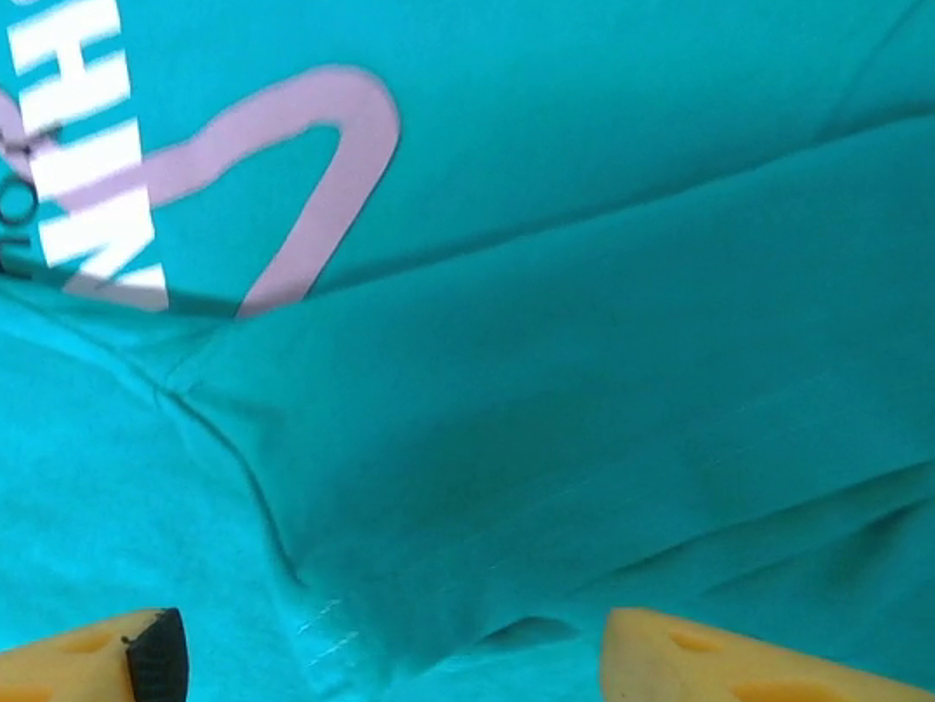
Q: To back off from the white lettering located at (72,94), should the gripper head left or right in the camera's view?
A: right
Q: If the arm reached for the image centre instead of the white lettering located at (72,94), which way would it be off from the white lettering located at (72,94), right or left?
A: right
